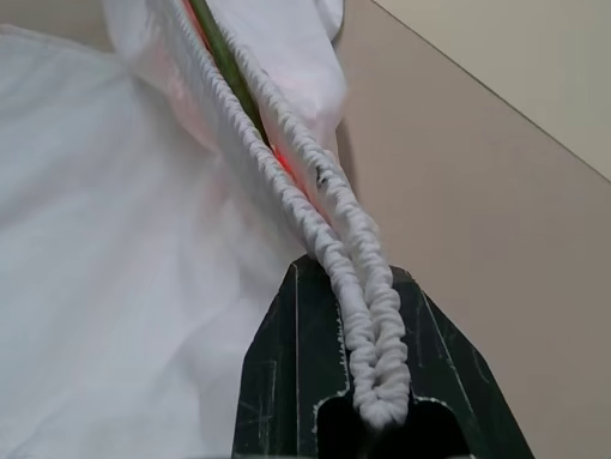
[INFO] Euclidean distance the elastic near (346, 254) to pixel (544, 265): 239 mm.
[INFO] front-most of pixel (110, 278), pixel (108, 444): Pixel (108, 444).
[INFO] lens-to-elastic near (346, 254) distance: 74 mm.
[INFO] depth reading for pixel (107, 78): 312 mm.
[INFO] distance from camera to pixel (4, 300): 213 mm.
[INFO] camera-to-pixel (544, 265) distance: 273 mm.
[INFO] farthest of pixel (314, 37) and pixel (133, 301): Pixel (314, 37).
